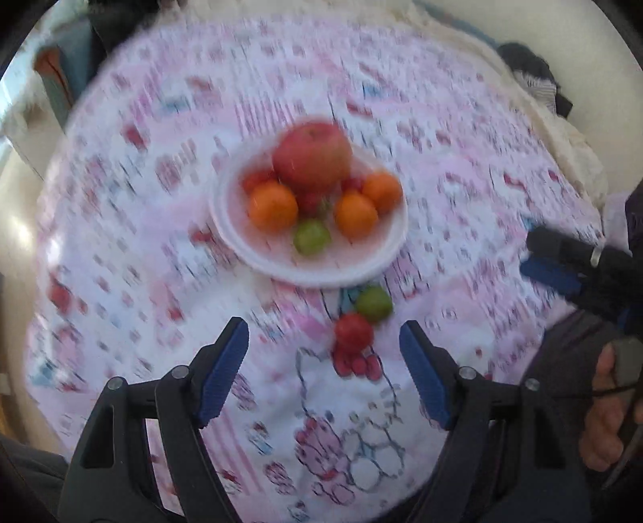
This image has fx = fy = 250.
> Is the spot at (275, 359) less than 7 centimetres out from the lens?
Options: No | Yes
No
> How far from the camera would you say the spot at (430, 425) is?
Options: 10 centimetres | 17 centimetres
17 centimetres
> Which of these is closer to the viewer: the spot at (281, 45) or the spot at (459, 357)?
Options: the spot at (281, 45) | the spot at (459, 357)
the spot at (459, 357)
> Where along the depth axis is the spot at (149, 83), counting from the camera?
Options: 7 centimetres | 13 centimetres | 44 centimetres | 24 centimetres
24 centimetres
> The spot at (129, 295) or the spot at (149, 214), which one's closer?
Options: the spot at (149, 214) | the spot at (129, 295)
the spot at (129, 295)
